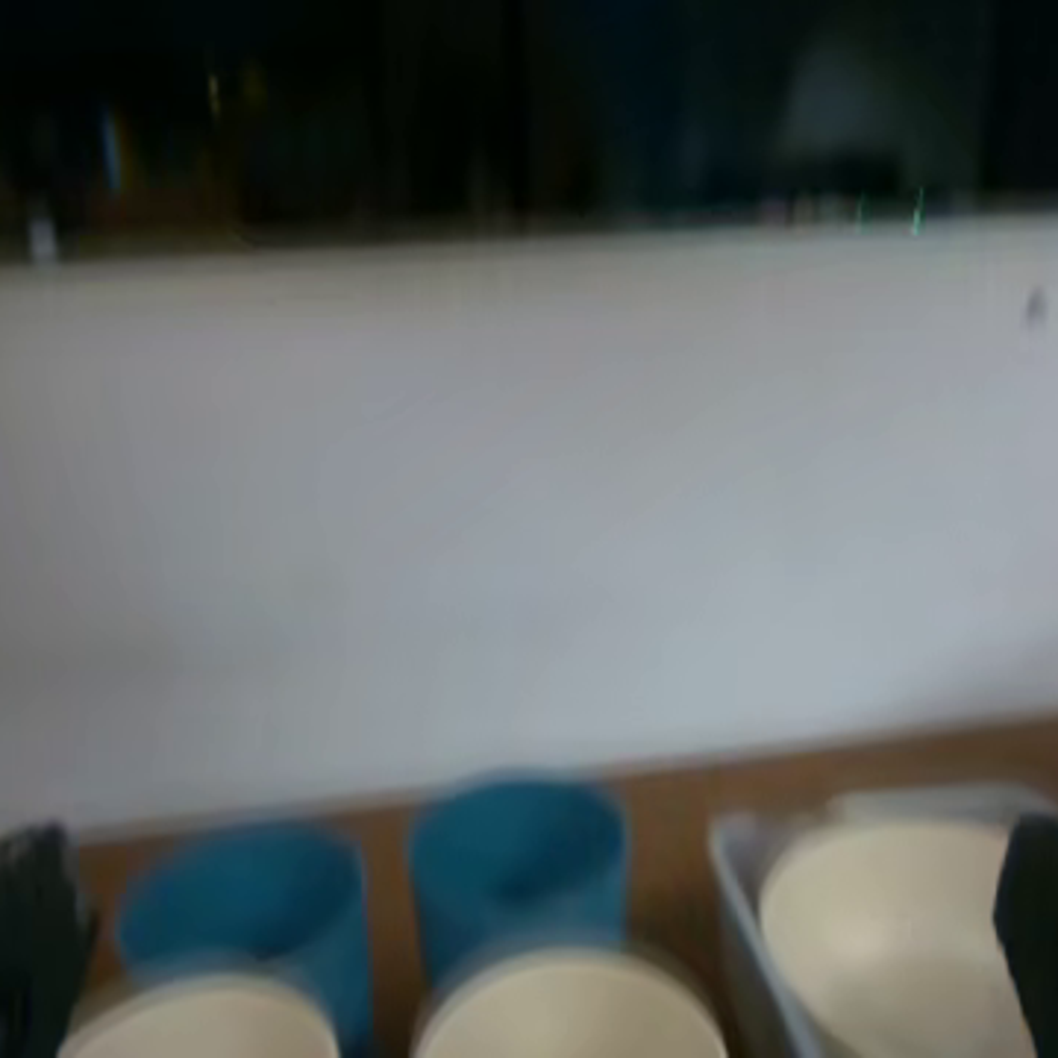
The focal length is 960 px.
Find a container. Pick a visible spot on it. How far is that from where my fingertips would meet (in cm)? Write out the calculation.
Where the fingertips would meet: pixel (544, 868), depth ≈ 9.5 cm
Container: pixel (521, 841), depth ≈ 42.8 cm
Forward = object depth − fingertip depth = 42.8 − 9.5 = 33.3 cm
Right of the fingertips ≈ -1.4 cm
Down from the fingertips ≈ 10.6 cm
Total distance = √(forward² + right² + down²) = √(33.3² + (-1.4)² + 10.6²) = 35.0 cm
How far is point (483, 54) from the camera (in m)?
0.516
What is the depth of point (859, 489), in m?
0.642
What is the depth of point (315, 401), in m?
0.568
